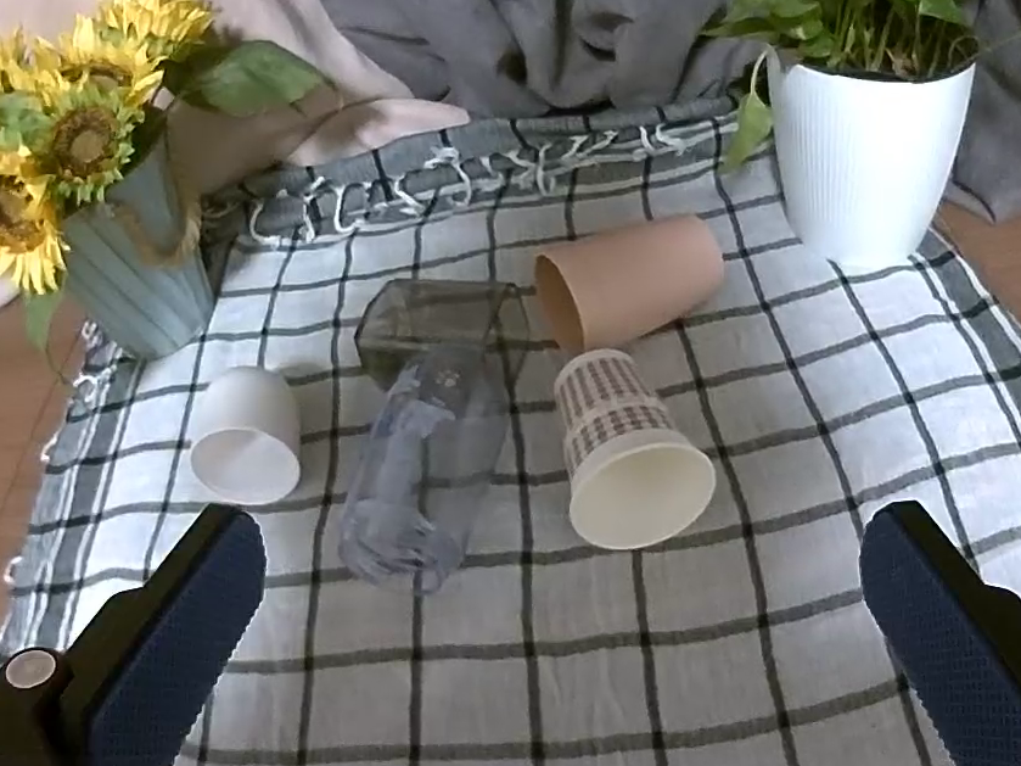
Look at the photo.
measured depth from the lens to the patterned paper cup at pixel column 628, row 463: 338mm.
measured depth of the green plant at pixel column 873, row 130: 413mm.
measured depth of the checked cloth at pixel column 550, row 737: 302mm.
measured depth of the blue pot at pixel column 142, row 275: 488mm.
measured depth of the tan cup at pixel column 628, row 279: 444mm.
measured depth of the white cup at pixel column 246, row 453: 402mm.
